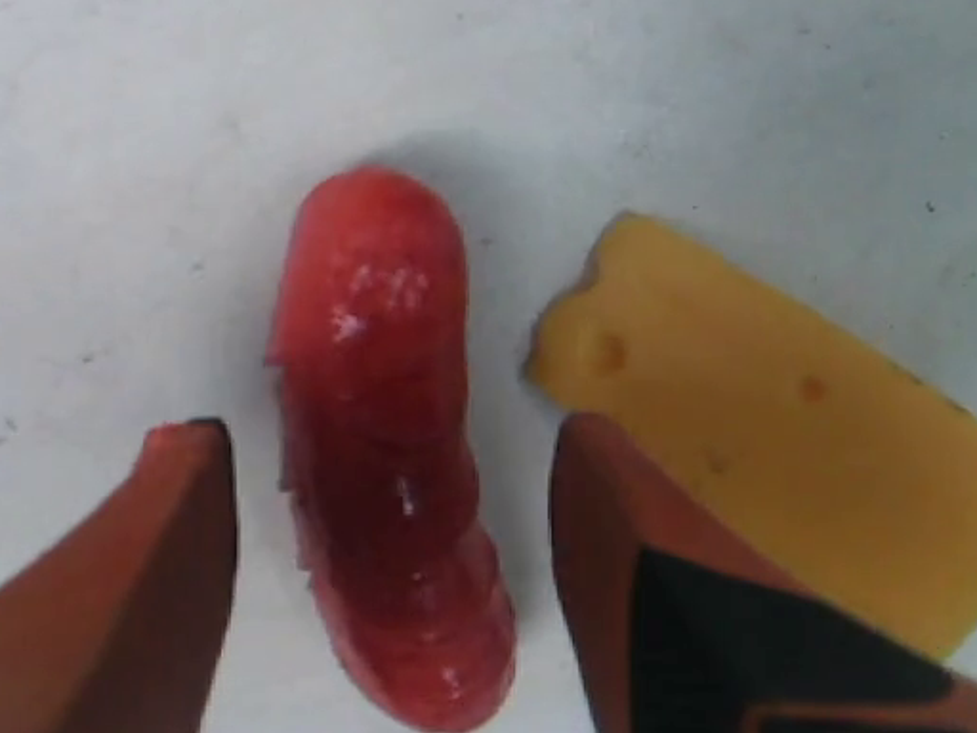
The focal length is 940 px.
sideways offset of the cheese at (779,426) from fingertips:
right by 5.3cm
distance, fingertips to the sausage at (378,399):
1.2cm
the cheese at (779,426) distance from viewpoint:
13.2cm
